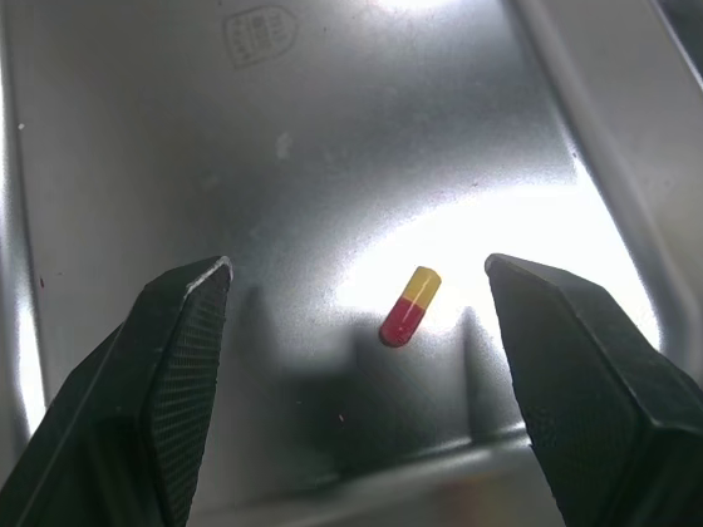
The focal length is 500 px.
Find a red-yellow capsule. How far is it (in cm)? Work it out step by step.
Pixel: (411, 305)
Edge pixels: (387, 346), (434, 270)
Size in the image = √((434 - 387)² + (346 - 270)²) = 89 px
Physical size ≈ 2.1 cm
Depth = focal length · physical size / size in the image = 500 · 2.1 / 89 = 11.8 cm
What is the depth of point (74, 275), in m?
0.14
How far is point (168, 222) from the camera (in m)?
0.14
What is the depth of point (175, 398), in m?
0.07
